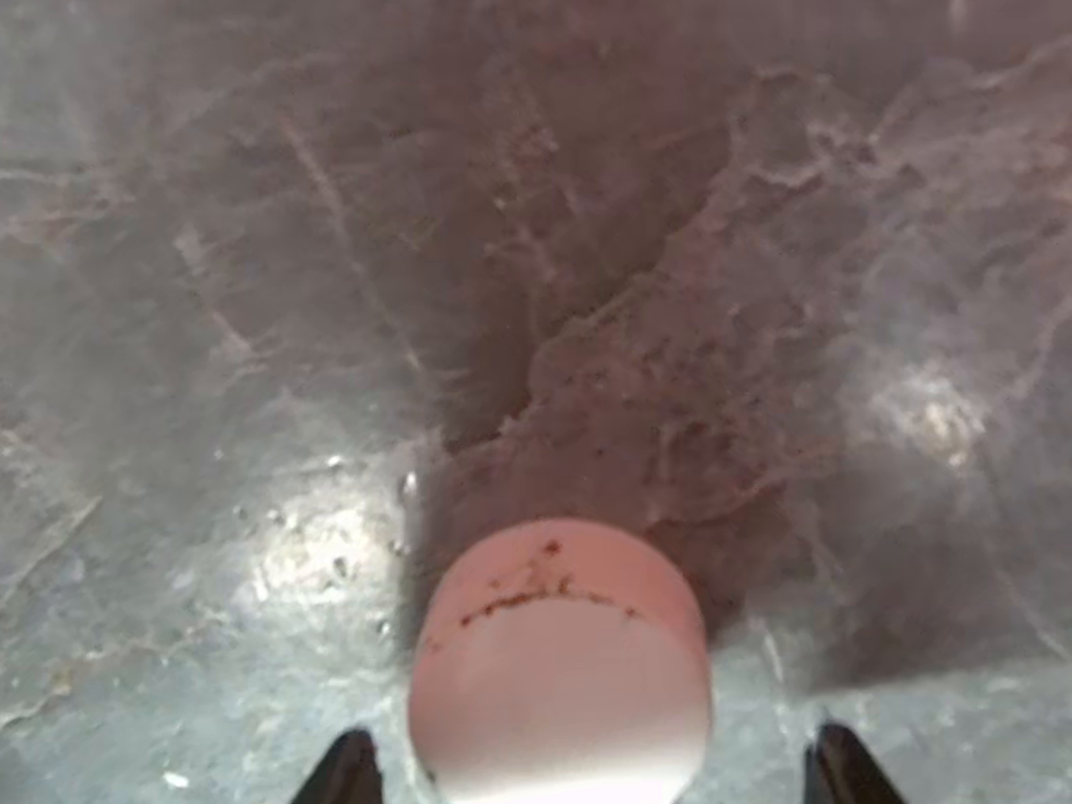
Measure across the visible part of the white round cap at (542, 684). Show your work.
Physical span: about 3.0 cm
Opposite edges: (411, 684), (712, 684)
Apparent span = 712 - 411 = 301 px
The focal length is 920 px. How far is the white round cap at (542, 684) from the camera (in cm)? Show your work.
Distance = focal length * physical span / apparent span = 920 * 3.0 / 301 = 9.2 cm
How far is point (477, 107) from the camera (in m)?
0.086
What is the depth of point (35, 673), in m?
0.107
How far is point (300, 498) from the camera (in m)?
0.099
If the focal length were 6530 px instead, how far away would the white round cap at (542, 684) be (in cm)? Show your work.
Distance = focal length * physical span / apparent span = 6530 * 3.0 / 301 = 65.1 cm
